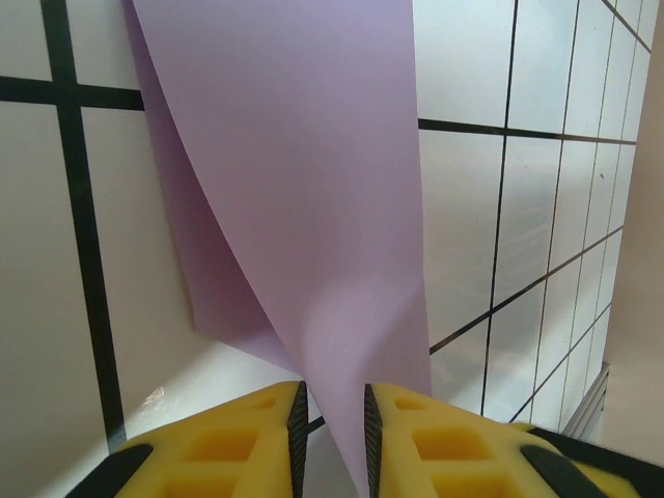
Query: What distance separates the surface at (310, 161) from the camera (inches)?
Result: about 4.6 in
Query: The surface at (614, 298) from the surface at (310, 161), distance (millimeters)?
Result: about 631 mm
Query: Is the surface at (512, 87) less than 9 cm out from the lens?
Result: no
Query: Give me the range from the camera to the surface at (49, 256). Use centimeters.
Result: about 7.6 cm
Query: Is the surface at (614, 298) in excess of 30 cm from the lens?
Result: yes
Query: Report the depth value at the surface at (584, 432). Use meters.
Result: about 0.526 m
